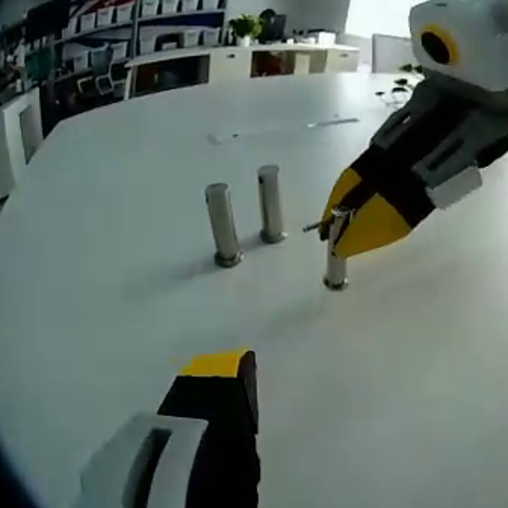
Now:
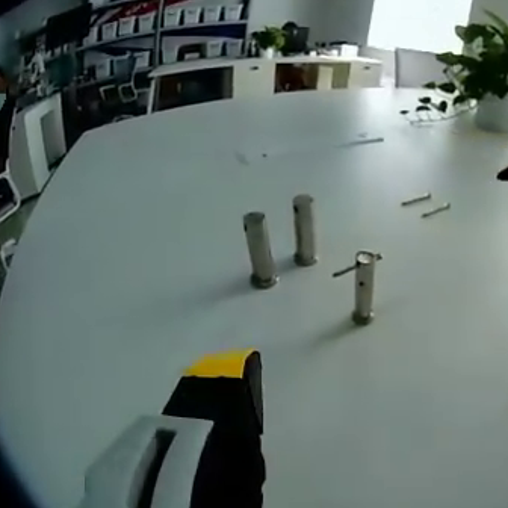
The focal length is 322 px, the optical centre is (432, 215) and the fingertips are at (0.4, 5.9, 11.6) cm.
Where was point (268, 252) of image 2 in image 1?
[230, 226]
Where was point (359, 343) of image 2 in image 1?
[331, 316]
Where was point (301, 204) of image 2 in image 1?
[267, 176]
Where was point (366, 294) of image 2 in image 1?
[339, 260]
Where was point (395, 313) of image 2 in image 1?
[369, 286]
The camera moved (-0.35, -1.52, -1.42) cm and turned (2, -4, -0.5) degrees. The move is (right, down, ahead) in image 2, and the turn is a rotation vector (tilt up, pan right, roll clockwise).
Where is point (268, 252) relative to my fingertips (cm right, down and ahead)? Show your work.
Match in image 1: (230, 226)
Lens distortion: too large to triangulate
Depth ≈ 24.1 cm
Right of the camera ≈ -13.7 cm
Down from the camera ≈ 3.1 cm
From the fingertips = (right, down, depth) − fingertips = (-13.7, 3.1, 24.1) − (0.4, 5.9, 11.6) = (-14.1, -2.8, 12.5) cm
Between the fingers? no
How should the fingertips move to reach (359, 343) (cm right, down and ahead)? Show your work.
Match in image 1: (331, 316)
Lens distortion: too large to triangulate
Depth ≈ 22.2 cm
Right of the camera ≈ -5.5 cm
Down from the camera ≈ 9.6 cm
From the fingertips = (right, down, depth) − fingertips = (-5.5, 9.6, 22.2) − (0.4, 5.9, 11.6) = (-5.9, 3.7, 10.6) cm
Between the fingers? no
